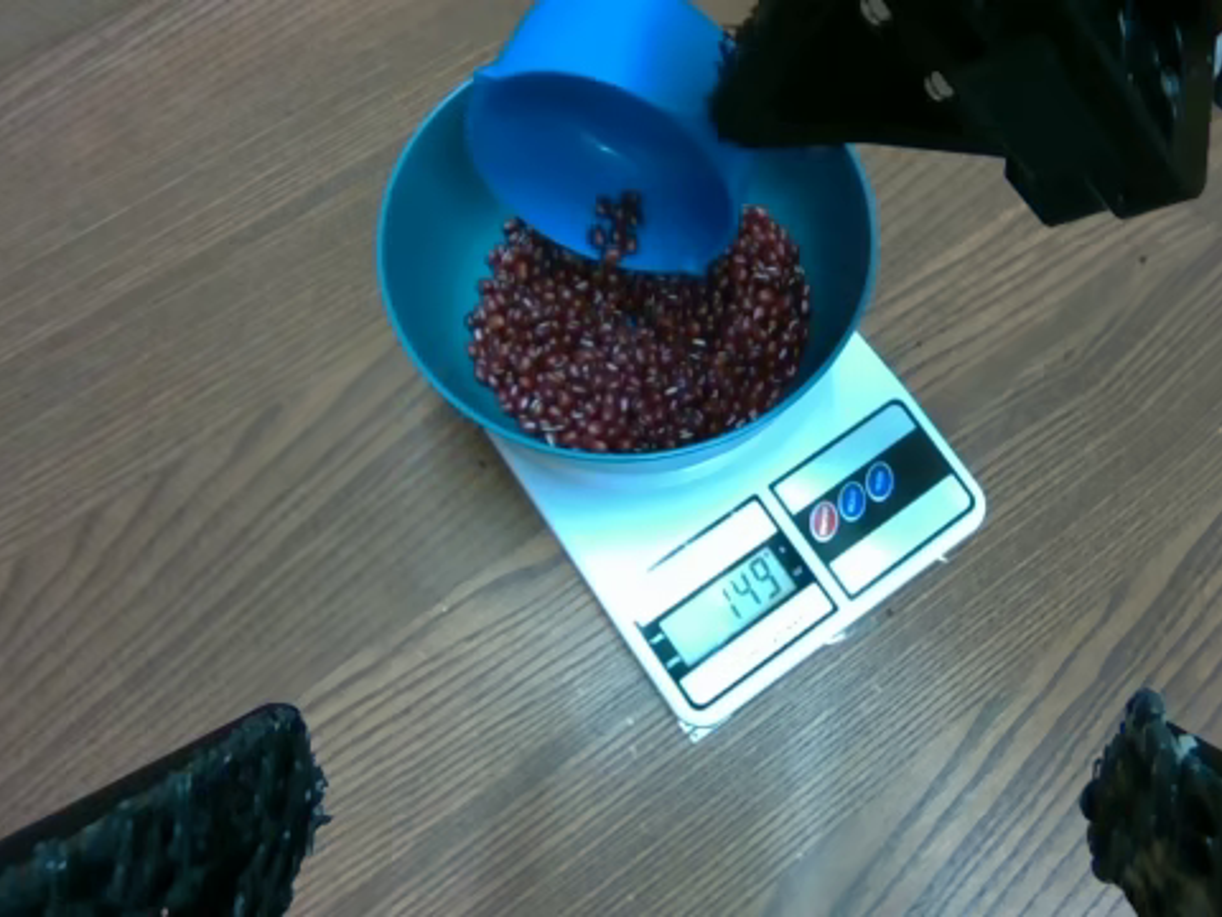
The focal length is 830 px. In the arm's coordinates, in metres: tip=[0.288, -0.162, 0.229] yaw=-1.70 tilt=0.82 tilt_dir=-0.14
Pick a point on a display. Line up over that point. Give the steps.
Display: at (754, 584)
Going straight down, the gripper lands at: (703, 766)
Error right in the image ≈ 0.018 m
Error up in the image ≈ 0.067 m
Image right, in the arm's axes = (cos(yaw), sin(yaw)) = (cos(-1.70), sin(-1.70)) = (-0.129, -0.992)
Image up, in the arm's axes = (-sin(yaw), cos(yaw)) = (0.992, -0.129)
Move = error right * image right + error up * image up = 0.018 * (-0.129, -0.992) + 0.067 * (0.992, -0.129) = (0.064, -0.026) m
Target = tip + move = (0.288, -0.162) + (0.064, -0.026) = (0.352, -0.188) m
Length of the move = sqrt(0.064^2 + (-0.026)^2) = 0.069 m
Lined up before moving (within 0.02 m)? 0.069 >= 0.02, so no
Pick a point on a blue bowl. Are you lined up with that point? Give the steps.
Blue bowl: at (444, 215)
Going straight down, the gripper lands at: (703, 766)
Error right in the image ≈ -0.100 m
Error up in the image ≈ 0.189 m
Image right, in the arm's axes = (cos(yaw), sin(yaw)) = (cos(-1.70), sin(-1.70)) = (-0.129, -0.992)
Image up, in the arm's axes = (-sin(yaw), cos(yaw)) = (0.992, -0.129)
Move = error right * image right + error up * image up = -0.100 * (-0.129, -0.992) + 0.189 * (0.992, -0.129) = (0.200, 0.075) m
Target = tip + move = (0.288, -0.162) + (0.200, 0.075) = (0.488, -0.087) m
Length of the move = sqrt(0.200^2 + 0.075^2) = 0.214 m
Lined up (within 0.02 m)? 0.214 >= 0.02, so no
